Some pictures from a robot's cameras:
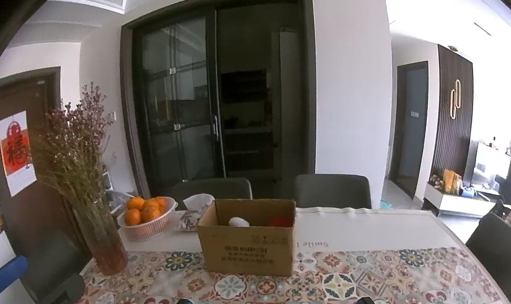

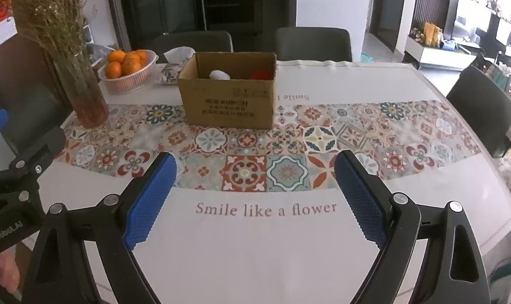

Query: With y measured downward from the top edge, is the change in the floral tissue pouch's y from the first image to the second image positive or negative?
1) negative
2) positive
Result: 1
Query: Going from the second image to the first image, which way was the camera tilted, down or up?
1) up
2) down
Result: 1
